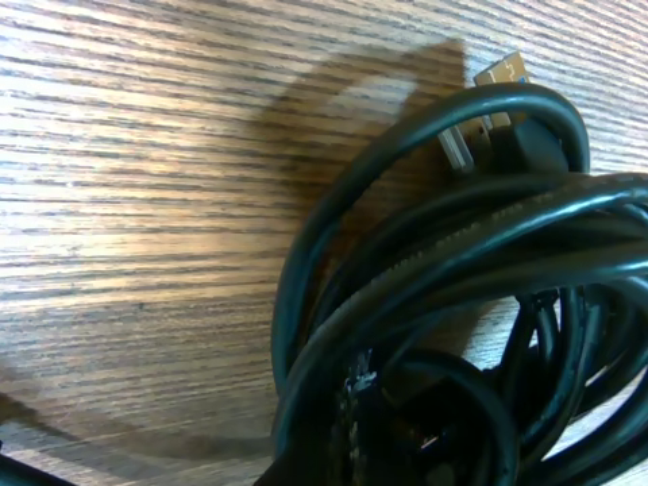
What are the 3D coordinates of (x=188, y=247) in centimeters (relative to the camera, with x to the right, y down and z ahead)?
(-2.7, 0.1, 8.9)

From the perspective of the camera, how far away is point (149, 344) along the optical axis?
0.093 metres

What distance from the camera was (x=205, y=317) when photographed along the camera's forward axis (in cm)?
9.6

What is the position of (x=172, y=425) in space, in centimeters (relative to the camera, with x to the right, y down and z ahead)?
(-3.5, 4.2, 10.2)

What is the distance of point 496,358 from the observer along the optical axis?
14.0 centimetres

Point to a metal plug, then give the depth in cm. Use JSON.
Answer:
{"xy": [502, 70], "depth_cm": 9.9}

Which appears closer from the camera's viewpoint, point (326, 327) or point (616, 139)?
point (326, 327)

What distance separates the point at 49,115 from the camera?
7.2 cm

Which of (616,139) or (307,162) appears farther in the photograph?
(616,139)

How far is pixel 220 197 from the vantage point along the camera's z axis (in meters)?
0.088

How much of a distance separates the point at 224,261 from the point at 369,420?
0.142ft

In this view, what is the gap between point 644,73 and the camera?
122mm

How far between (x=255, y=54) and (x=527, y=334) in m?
0.092

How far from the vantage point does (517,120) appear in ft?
0.295

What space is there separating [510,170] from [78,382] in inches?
3.90

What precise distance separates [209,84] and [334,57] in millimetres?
25

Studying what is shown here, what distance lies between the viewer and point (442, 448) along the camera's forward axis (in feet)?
0.352

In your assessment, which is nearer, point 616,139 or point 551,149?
point 551,149
